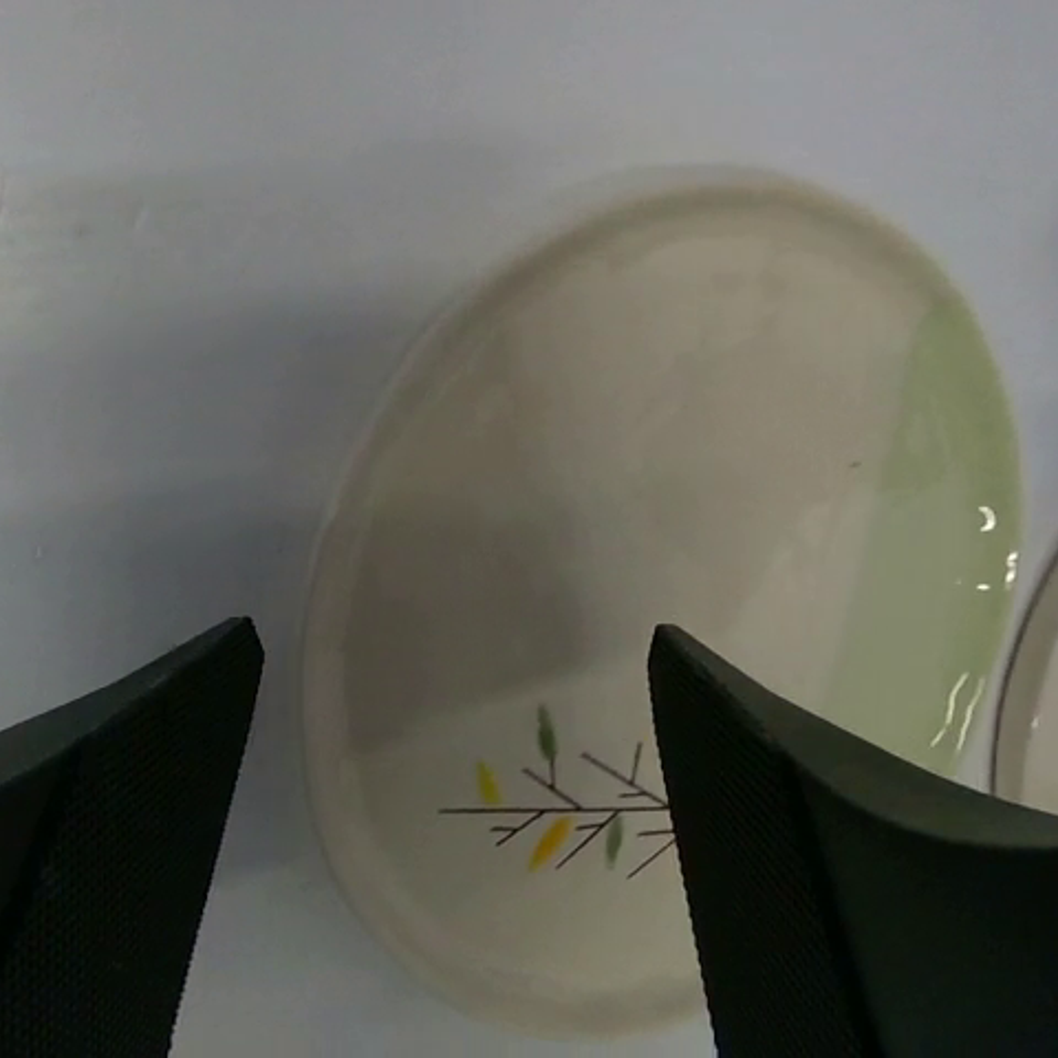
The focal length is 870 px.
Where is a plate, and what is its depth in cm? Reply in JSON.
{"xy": [717, 417], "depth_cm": 19.4}
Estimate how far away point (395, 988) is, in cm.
19.1
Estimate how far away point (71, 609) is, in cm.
14.6
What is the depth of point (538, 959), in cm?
20.6
